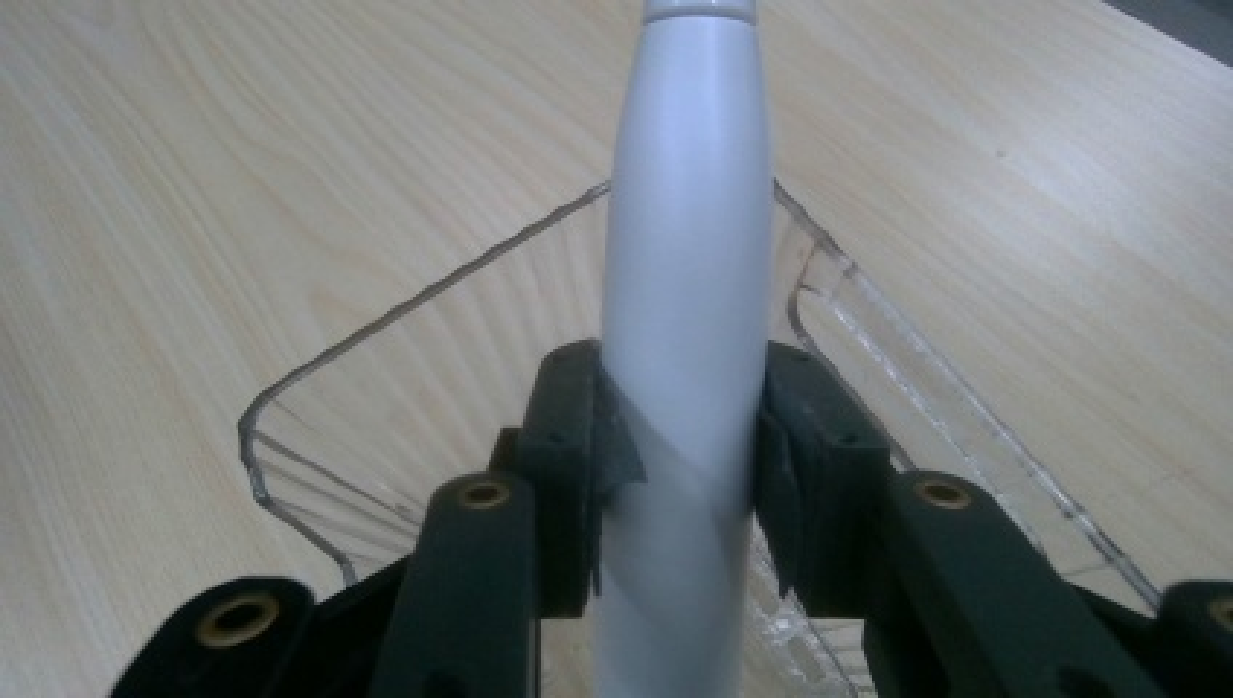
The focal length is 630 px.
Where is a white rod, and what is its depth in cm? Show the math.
Position in the image: (687, 274)
Edges: (604, 345), (764, 353)
Apparent span = sqrt((764 - 604)^2 + (353 - 345)^2) = 160 px
Real span ≈ 2.3 cm
Depth = focal length * real span / apparent span = 630 * 2.3 / 160 = 9.1 cm
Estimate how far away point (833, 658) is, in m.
0.174
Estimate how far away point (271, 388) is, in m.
0.211
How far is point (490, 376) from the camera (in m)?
0.215
